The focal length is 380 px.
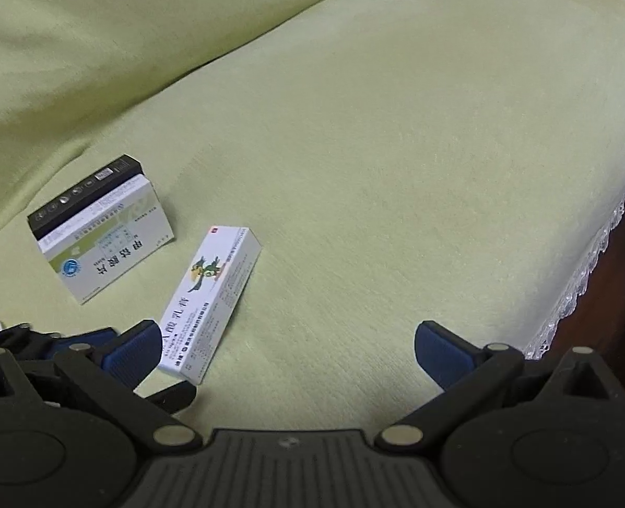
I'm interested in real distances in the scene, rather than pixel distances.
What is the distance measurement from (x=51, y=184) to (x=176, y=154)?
256mm

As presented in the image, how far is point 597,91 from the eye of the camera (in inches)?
13.07

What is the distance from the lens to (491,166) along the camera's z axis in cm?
30.6

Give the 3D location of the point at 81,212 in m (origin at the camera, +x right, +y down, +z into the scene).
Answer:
(-0.212, -0.036, 0.313)

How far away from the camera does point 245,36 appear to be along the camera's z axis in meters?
0.61

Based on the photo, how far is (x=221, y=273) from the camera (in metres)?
0.29

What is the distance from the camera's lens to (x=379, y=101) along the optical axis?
0.39m

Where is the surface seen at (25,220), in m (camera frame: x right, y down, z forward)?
(-0.435, -0.045, 0.475)

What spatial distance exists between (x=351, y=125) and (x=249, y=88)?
19.5 cm

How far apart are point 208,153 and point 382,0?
444mm

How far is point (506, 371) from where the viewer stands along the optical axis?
0.254ft

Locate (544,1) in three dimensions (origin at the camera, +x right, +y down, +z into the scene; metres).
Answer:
(0.409, -0.420, 0.473)

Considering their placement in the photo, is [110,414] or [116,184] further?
[116,184]

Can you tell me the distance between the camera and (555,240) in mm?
272

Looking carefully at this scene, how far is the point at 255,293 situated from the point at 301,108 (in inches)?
9.29

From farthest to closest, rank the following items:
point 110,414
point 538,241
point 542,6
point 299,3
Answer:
point 299,3
point 542,6
point 538,241
point 110,414

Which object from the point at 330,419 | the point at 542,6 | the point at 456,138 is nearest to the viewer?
the point at 330,419

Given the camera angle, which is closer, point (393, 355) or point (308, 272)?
point (393, 355)

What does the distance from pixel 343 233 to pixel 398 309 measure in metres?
0.08

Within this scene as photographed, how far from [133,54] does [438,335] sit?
625mm

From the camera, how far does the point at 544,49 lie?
1.273 feet

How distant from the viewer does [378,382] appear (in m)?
0.24
